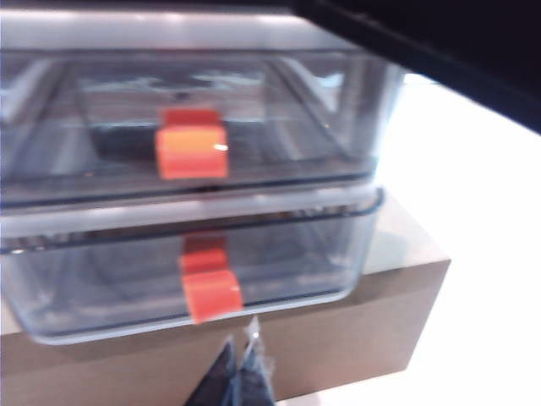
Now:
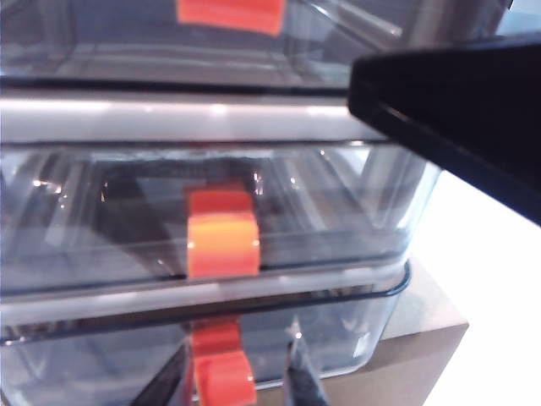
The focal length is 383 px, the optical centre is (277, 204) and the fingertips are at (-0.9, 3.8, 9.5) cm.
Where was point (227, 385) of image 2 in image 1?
[211, 289]
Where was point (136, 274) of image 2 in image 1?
[122, 189]
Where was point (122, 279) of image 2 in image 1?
[109, 194]
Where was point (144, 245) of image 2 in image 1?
[131, 164]
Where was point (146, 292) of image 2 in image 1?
[133, 207]
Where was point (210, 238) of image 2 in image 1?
[181, 144]
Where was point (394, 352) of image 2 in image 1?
[380, 286]
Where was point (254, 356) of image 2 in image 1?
[242, 280]
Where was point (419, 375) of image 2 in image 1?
[409, 311]
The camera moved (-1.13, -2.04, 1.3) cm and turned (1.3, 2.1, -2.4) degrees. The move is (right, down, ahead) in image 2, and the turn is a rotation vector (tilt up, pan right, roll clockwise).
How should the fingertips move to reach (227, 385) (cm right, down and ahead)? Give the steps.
Match in image 1: (211, 289)
Lens distortion: small
With the camera's turn undone = (211, 289) rotated by (-1.3, -2.1, 2.4) degrees = (192, 296)
Parallax in y = 296 - 385 = -89 px
Pixels from centre = 296 - 204 = 92 px
Depth = (focal length × move down - pixels from centre × move ahead) / parallax = (383 × (-2.04) - 92 × 1.3) / (-89) = (-781.32 - 119.6) / (-89) = -900.92 / (-89) = 10.1 cm
Right of the camera = (x - centre x) × depth / focal length = (227 - 277) × 10.1 / 383 = -1.3 cm
Down from the camera = (y - centre y) × depth / focal length = (385 - 204) × 10.1 / 383 = 4.8 cm
Offset = (right, down, depth) - fingertips = (-1.3, 4.8, 10.1) - (-0.9, 3.8, 9.5) = (-0.4, 1.0, 0.6) cm
Between the fingers? maybe
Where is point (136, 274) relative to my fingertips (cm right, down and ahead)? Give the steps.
Match in image 1: (122, 189)
Lens distortion: small
With the camera's turn undone = (122, 189) rotated by (-1.3, -2.1, 2.4) degrees = (106, 191)
Parallax in y = 191 - 274 = -83 px
Pixels from centre = 191 - 204 = -13 px
Depth = (focal length × move down - pixels from centre × move ahead) / parallax = (383 × (-2.04) - (-13) × 1.3) / (-83) = (-781.32 - (-16.9)) / (-83) = -764.42 / (-83) = 9.2 cm
Right of the camera = (x - centre x) × depth / focal length = (136 - 277) × 9.2 / 383 = -3.4 cm
Down from the camera = (y - centre y) × depth / focal length = (274 - 204) × 9.2 / 383 = 1.7 cm
Offset = (right, down, depth) - fingertips = (-3.4, 1.7, 9.2) - (-0.9, 3.8, 9.5) = (-2.5, -2.1, -0.3) cm
Between the fingers? no
